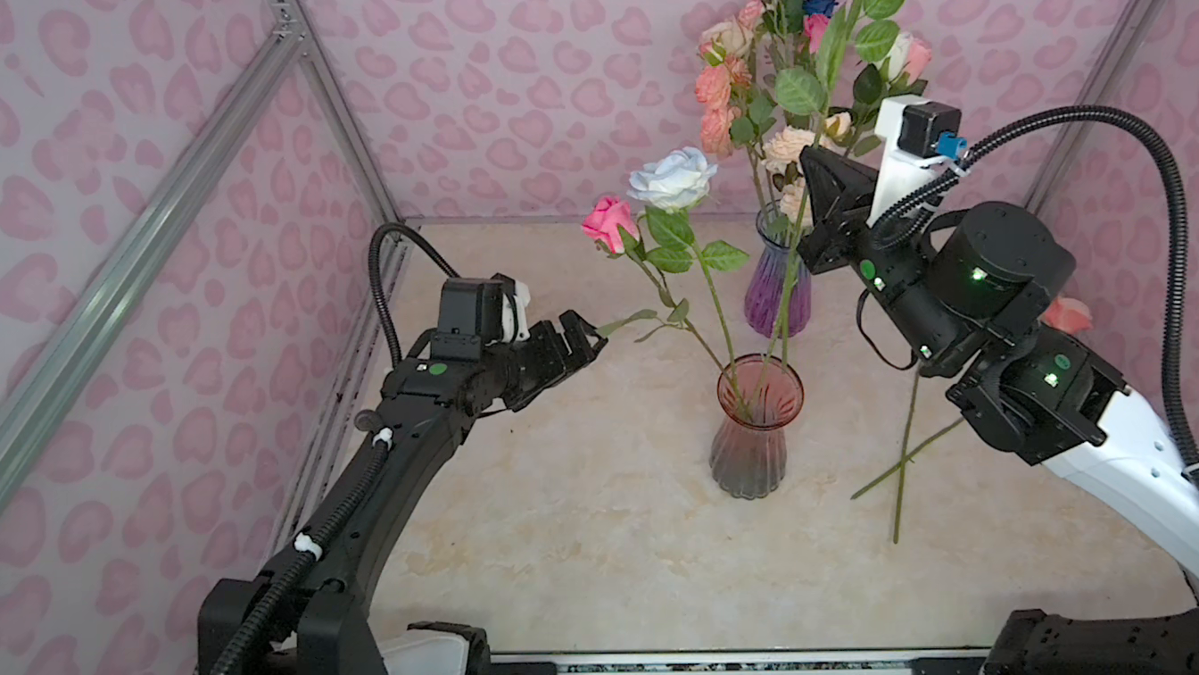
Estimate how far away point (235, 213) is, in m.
0.86
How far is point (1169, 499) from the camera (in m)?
0.41
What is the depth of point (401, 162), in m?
1.17
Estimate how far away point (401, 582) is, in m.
0.84
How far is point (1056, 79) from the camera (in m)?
1.05
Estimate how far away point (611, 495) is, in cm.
90.6
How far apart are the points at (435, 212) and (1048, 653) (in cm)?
113.3
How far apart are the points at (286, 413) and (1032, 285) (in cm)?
98.4
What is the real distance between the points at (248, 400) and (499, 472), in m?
0.34
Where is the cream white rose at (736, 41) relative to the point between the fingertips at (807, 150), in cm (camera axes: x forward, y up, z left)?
29.0, 19.4, 3.5
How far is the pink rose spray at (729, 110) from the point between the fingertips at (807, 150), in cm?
29.6
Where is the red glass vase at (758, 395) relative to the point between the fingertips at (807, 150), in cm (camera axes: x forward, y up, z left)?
25.0, -25.3, 1.1
